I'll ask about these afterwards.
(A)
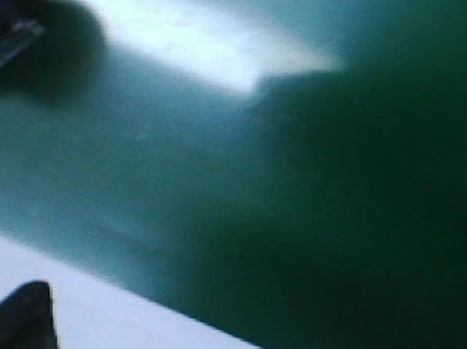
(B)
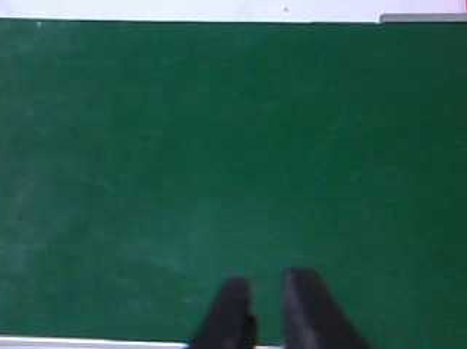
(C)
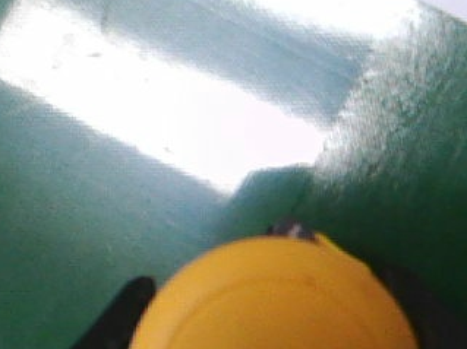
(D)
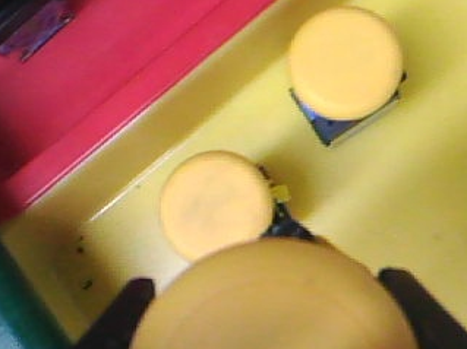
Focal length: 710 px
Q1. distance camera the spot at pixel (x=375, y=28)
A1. about 22.9 centimeters

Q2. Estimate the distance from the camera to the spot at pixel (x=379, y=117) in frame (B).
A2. about 30.0 centimeters

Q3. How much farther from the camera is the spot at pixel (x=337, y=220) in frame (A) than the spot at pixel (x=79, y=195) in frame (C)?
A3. 5.7 centimeters

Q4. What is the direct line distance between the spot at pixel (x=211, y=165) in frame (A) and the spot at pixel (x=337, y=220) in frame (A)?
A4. about 4.4 centimeters

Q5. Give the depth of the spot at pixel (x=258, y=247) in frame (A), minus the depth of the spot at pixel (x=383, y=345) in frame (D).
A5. 14.4 centimeters

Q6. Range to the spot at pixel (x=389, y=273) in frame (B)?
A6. about 27.4 centimeters

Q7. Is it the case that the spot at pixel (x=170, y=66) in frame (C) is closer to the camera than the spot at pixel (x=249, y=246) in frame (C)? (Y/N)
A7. N

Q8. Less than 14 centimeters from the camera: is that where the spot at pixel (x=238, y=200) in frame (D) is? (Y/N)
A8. N

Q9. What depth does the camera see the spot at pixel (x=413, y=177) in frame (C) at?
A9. about 15.7 centimeters

